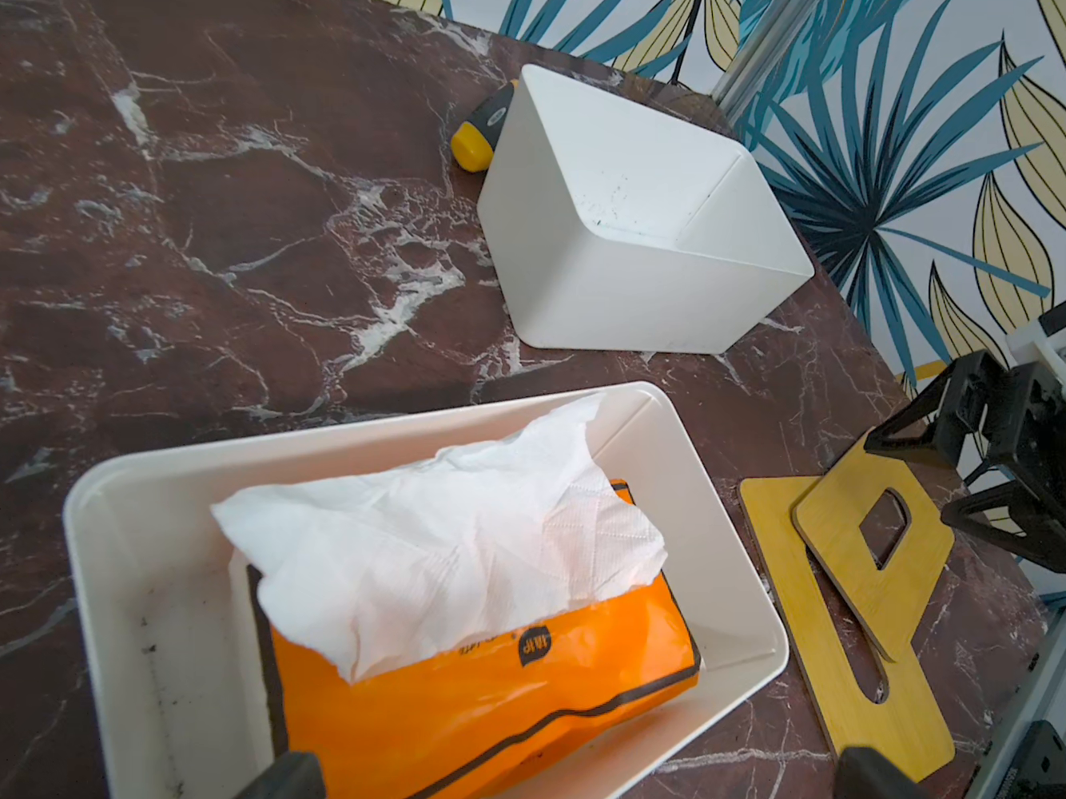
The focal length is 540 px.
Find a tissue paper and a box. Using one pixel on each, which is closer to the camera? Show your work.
Tissue paper: pixel (411, 560), depth ≈ 16.1 cm
Box: pixel (645, 247), depth ≈ 29.7 cm
Compare the depths: 16.1 < 29.7
Closer to the camera: tissue paper
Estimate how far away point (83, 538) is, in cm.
12.9
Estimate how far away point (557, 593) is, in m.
0.190
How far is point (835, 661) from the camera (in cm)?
36.5
